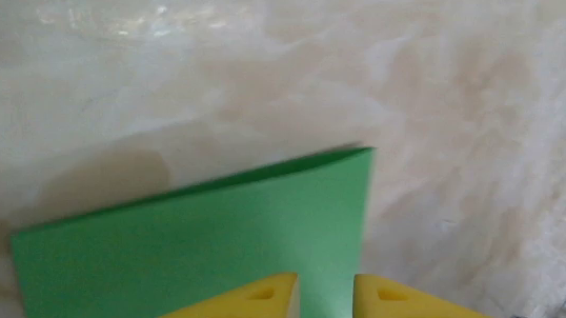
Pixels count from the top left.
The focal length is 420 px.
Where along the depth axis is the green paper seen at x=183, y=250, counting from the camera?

102 mm

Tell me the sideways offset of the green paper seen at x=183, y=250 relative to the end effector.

left: 35 mm

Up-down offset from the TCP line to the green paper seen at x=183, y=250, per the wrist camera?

up: 3 mm

